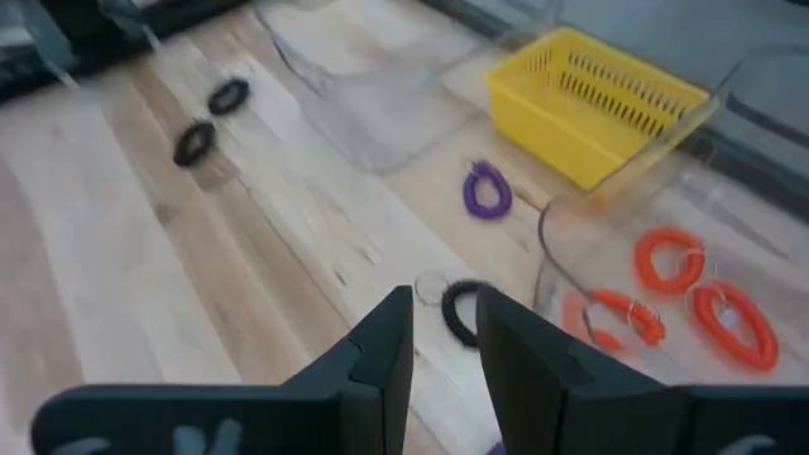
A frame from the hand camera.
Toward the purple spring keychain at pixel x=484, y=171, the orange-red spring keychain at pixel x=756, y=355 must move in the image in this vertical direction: up.
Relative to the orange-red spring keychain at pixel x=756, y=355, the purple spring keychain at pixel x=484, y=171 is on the left in the image.
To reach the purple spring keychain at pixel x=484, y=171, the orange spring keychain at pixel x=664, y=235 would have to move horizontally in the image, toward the left.
